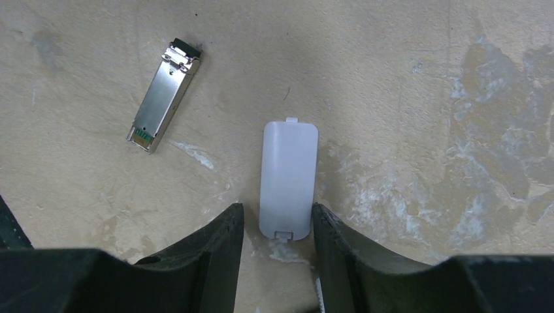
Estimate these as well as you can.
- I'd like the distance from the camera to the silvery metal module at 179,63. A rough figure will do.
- ~5 in
